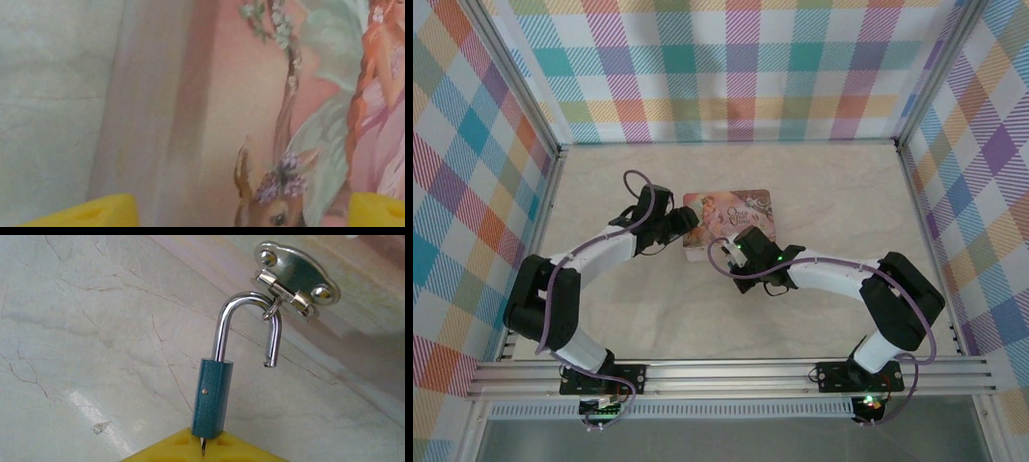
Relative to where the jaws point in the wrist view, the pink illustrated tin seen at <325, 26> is 3.3cm up.
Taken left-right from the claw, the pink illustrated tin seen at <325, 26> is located 2.4cm right.
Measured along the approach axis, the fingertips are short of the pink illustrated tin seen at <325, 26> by 4.0cm.
